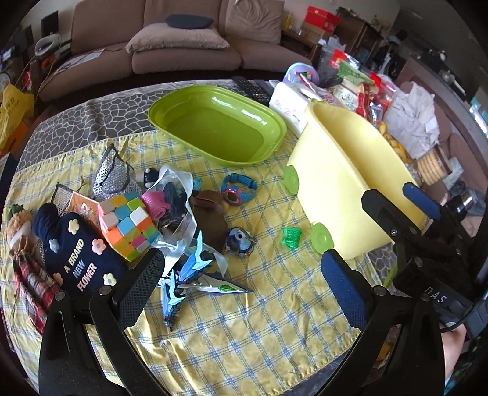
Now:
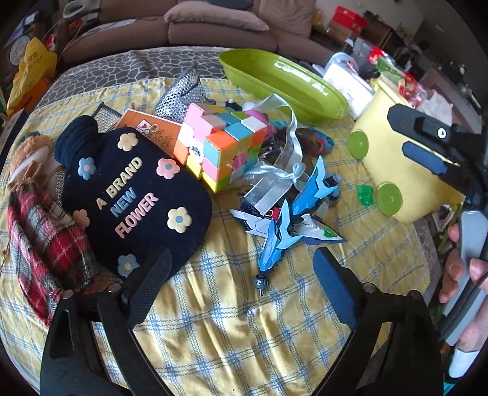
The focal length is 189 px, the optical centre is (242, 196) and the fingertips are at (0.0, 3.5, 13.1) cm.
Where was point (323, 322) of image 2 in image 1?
[228, 355]
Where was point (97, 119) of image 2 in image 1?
[57, 197]
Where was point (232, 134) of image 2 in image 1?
[120, 230]
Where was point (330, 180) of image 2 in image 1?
[206, 253]
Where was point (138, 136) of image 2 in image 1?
[79, 221]
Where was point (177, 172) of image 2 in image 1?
[104, 249]
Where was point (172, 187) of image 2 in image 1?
[102, 260]
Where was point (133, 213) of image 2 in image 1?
[85, 276]
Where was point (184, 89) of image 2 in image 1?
[106, 170]
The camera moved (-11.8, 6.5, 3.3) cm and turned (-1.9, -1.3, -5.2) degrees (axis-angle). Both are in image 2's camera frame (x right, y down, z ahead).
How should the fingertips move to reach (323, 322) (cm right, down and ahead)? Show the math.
In image 1: (228, 355)
Lens distortion: too large to triangulate
Depth ≈ 15.2 cm
Right of the camera ≈ 8.4 cm
Down from the camera ≈ 13.2 cm
Offset = (right, down, depth) - fingertips = (8.4, 13.2, 15.2) - (0.0, 3.5, 13.1) = (8.4, 9.7, 2.1) cm
Between the fingers? no
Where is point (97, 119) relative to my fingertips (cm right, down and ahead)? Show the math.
In image 1: (57, 197)
Lens distortion: too large to triangulate
Depth ≈ 17.1 cm
Right of the camera ≈ -18.3 cm
Down from the camera ≈ -9.7 cm
Offset = (right, down, depth) - fingertips = (-18.3, -9.7, 17.1) - (0.0, 3.5, 13.1) = (-18.3, -13.2, 4.0) cm
Between the fingers? no
